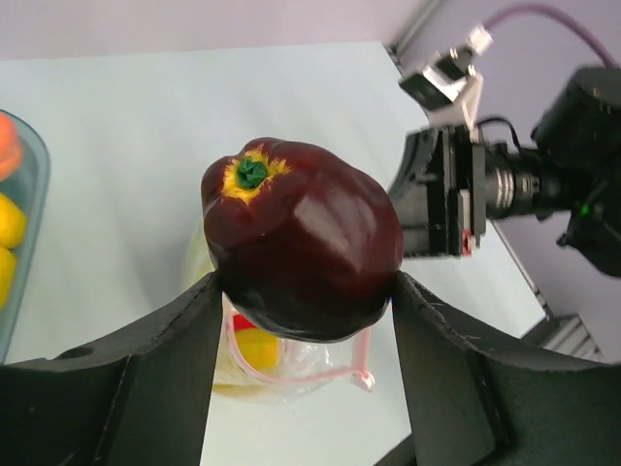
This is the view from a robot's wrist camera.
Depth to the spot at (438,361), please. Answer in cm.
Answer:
9.1 cm.
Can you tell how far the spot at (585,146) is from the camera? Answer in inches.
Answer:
10.5 in.
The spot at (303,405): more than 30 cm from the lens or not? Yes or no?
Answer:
Yes.
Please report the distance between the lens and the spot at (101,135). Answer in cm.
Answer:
51.4 cm.
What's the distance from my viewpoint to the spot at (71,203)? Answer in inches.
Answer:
18.3 in.
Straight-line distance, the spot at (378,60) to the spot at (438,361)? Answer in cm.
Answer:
85.7 cm.
